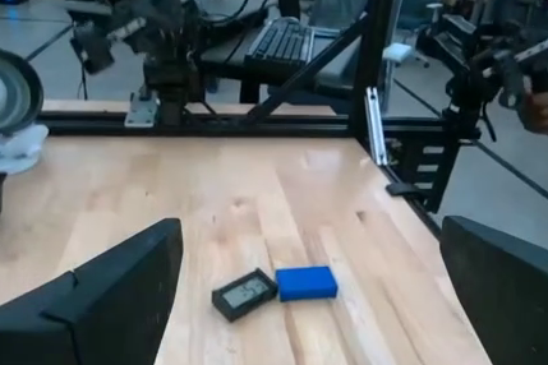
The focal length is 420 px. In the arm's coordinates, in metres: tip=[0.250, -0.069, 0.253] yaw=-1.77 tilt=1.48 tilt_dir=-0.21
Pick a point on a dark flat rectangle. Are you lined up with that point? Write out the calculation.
Dark flat rectangle: pixel (244, 295)
Where the gripper would land, going straight down: below the picture
Gap right in the picture ≈ -0.015 m
Gap up in the picture ≈ 0.230 m
Picture right, in the arm's axes = (cos(yaw), sin(yaw)) = (cos(-1.77), sin(-1.77)) = (-0.198, -0.980)
Picture up, in the arm's axes = (-sin(yaw), cos(yaw)) = (0.980, -0.198)
Move = gap right * picture right + gap up * picture up = -0.015 * (-0.198, -0.980) + 0.230 * (0.980, -0.198) = (0.228, -0.031) m
Target = tip + move = (0.250, -0.069) + (0.228, -0.031) = (0.478, -0.100) m
Distance to move = sqrt(0.228^2 + (-0.031)^2) = 0.230 m
Lined up (within 0.02 m)? 0.230 >= 0.02, so no
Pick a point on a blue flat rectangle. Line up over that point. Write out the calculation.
Blue flat rectangle: pixel (305, 285)
Where the gripper would land, going straight down: below the picture
Gap right in the picture ≈ 0.048 m
Gap up in the picture ≈ 0.248 m
Picture right, in the arm's axes = (cos(yaw), sin(yaw)) = (cos(-1.77), sin(-1.77)) = (-0.198, -0.980)
Picture up, in the arm's axes = (-sin(yaw), cos(yaw)) = (0.980, -0.198)
Move = gap right * picture right + gap up * picture up = 0.048 * (-0.198, -0.980) + 0.248 * (0.980, -0.198) = (0.234, -0.096) m
Target = tip + move = (0.250, -0.069) + (0.234, -0.096) = (0.484, -0.165) m
Distance to move = sqrt(0.234^2 + (-0.096)^2) = 0.253 m
Lined up already (within 0.02 m)? 0.253 >= 0.02, so no
